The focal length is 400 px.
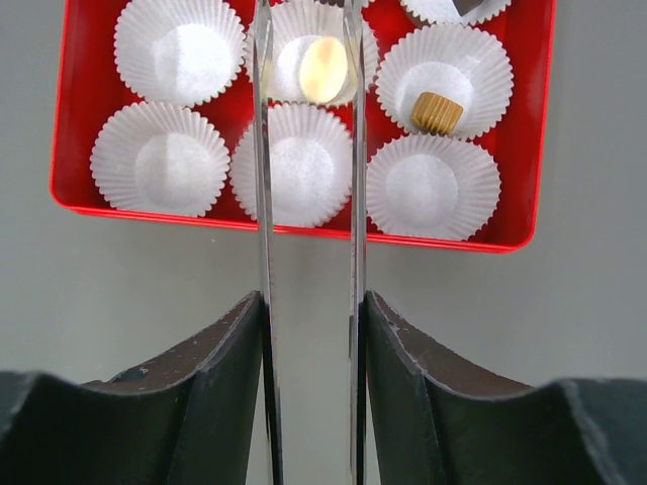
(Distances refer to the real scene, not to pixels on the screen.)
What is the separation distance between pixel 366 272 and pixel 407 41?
0.469ft

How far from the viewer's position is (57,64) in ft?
0.86

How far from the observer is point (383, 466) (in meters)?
0.10

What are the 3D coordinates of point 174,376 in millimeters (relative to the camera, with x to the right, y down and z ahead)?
(-27, 24, 72)

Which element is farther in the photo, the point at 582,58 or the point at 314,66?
the point at 582,58

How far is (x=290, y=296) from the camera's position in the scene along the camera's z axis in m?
0.26

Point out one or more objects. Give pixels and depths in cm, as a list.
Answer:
- pale chocolate (324, 71): 23.7 cm
- paper cup (285, 60): 24.0 cm

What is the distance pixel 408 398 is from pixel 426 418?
0.01 meters

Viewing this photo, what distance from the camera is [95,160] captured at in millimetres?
228

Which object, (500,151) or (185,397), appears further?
(500,151)

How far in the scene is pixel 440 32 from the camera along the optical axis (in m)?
0.23

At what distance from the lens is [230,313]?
118 millimetres

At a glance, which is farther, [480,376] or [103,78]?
[103,78]

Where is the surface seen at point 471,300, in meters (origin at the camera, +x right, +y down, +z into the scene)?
(0.097, 0.036, 0.259)

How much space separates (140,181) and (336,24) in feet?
0.51

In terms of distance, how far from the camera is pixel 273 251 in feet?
0.85

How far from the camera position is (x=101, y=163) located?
23.1 centimetres
